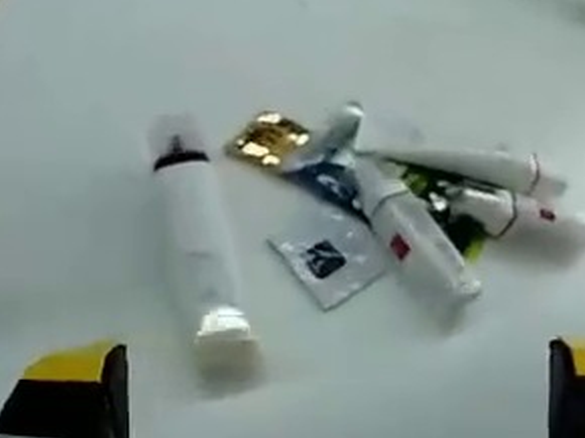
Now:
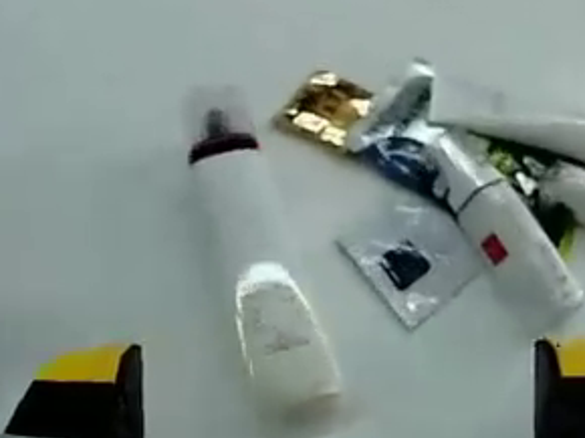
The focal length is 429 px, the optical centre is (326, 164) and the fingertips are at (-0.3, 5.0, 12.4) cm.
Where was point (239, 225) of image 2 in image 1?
[188, 223]
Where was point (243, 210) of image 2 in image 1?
[192, 212]
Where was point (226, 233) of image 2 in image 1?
[178, 229]
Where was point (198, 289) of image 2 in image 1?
[153, 276]
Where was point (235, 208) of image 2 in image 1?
[187, 210]
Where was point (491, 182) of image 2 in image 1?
[395, 194]
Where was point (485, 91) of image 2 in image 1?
[404, 127]
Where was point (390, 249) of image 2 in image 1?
[312, 247]
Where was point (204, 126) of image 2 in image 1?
[167, 146]
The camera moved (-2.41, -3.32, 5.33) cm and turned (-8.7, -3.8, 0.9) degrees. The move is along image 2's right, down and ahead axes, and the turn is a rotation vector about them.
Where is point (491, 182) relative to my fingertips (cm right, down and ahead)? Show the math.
Same point in image 1: (395, 194)
Lens distortion: too large to triangulate
Estimated depth ≈ 21.7 cm
Right of the camera ≈ 8.8 cm
Down from the camera ≈ 0.9 cm
From the fingertips = (right, down, depth) - fingertips = (8.8, 0.9, 21.7) - (-0.3, 5.0, 12.4) = (9.1, -4.1, 9.3) cm
Is that point where the fingertips would close? no
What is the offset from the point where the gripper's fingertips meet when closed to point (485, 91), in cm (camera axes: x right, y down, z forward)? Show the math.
Same point in image 1: (404, 127)
Lens distortion: too large to triangulate
Estimated depth ≈ 28.4 cm
Right of the camera ≈ 11.2 cm
Down from the camera ≈ -5.1 cm
From the fingertips = (right, down, depth) - fingertips = (11.2, -5.1, 28.4) - (-0.3, 5.0, 12.4) = (11.5, -10.1, 16.0) cm
Is that point where the fingertips would close? no
